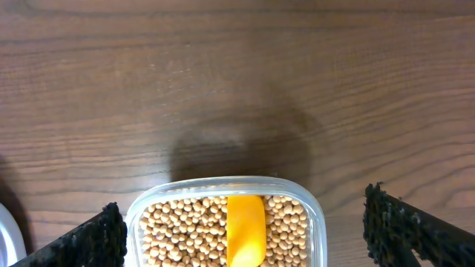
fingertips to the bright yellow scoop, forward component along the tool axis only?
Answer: 0.07 m
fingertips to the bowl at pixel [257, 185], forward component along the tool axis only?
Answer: 0.08 m
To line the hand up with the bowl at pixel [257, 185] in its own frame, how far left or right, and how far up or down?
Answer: 0.02 m to the right, 0.04 m down
